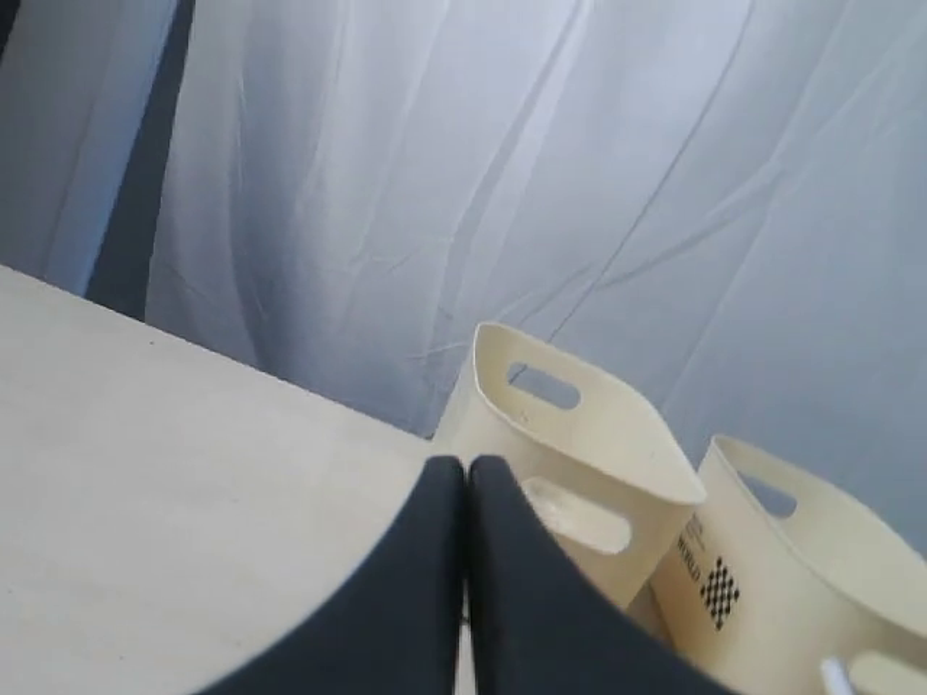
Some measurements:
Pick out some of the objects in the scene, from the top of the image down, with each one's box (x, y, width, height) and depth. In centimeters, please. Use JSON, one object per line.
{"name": "white curtain", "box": [148, 0, 779, 550], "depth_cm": 79.1}
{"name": "white curtain", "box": [0, 0, 177, 294], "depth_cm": 91.5}
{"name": "beige storage bin", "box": [435, 324, 270, 284], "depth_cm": 44.7}
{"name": "beige storage bin", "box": [650, 437, 277, 258], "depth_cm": 49.4}

